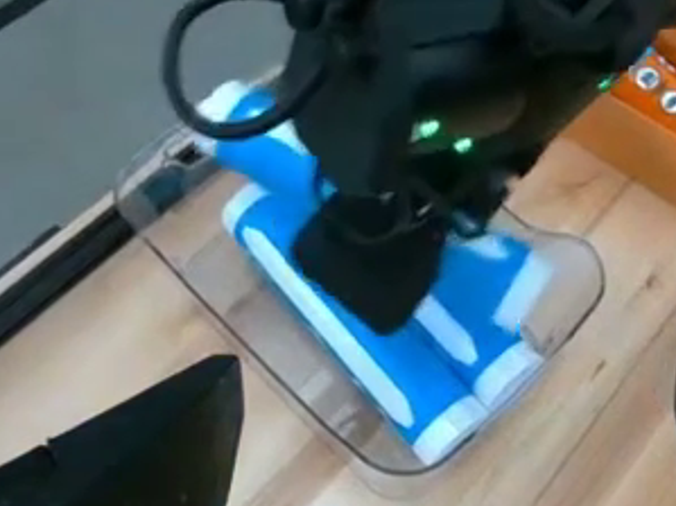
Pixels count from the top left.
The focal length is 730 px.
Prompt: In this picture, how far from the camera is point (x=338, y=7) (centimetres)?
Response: Roughly 23.1 cm.

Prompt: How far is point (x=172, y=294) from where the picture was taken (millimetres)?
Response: Roughly 517 mm from the viewpoint.

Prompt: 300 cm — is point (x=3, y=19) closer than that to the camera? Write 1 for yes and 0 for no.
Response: 1

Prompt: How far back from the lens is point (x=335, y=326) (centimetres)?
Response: 43.6 cm or so.

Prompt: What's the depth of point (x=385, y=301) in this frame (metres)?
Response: Somewhere near 0.313 m.

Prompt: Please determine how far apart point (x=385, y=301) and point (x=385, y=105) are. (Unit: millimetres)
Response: approx 110 mm

